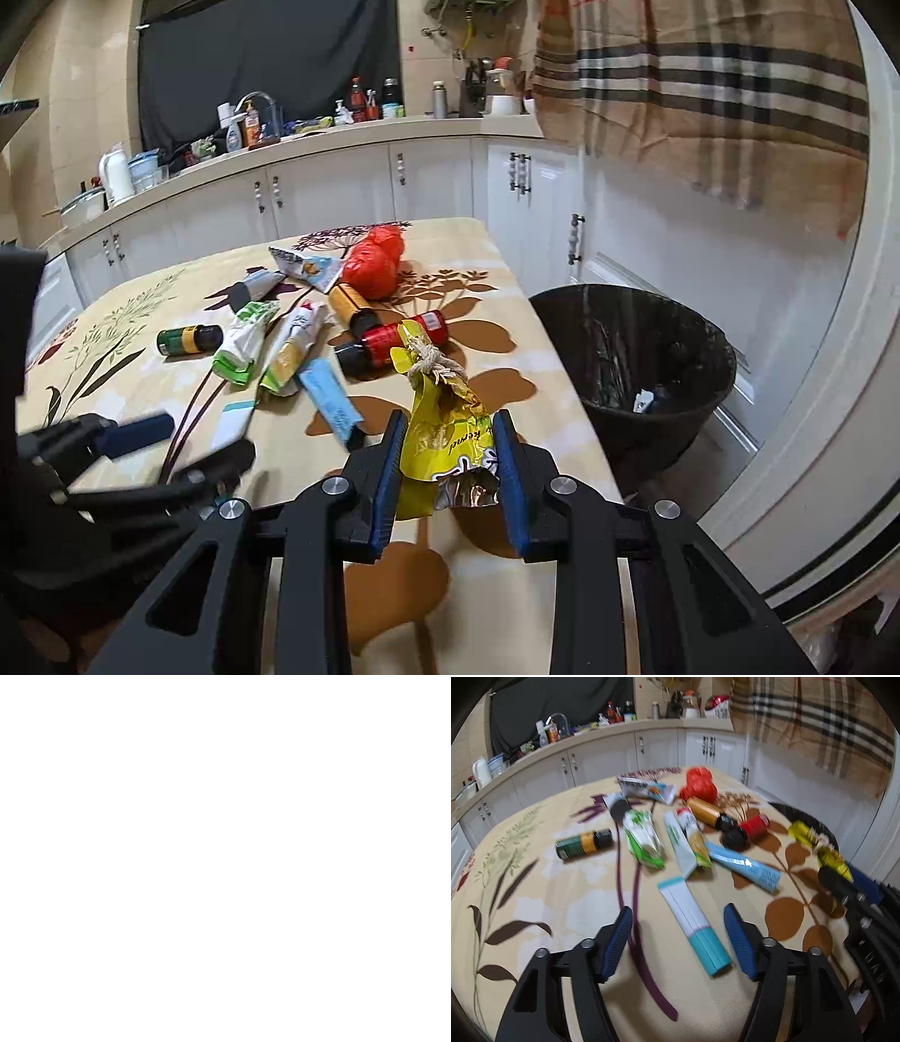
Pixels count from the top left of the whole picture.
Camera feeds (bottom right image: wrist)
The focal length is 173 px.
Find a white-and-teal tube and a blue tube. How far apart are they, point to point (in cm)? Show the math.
White-and-teal tube: at (692, 921), depth ≈ 11.5 cm
Blue tube: at (743, 866), depth ≈ 14.7 cm
Offset across the image ≈ 6.1 cm
Depth offset = 14.7 - 11.5 = 3.2 cm
Distance = √(offset across the image² + depth offset²) = √(6.1² + 3.2²) = 6.9 cm
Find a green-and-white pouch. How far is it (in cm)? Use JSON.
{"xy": [645, 839], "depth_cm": 15.6}
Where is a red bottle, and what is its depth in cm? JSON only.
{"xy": [754, 824], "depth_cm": 17.8}
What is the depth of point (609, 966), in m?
0.07
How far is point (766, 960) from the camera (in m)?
0.07
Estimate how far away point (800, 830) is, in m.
0.12
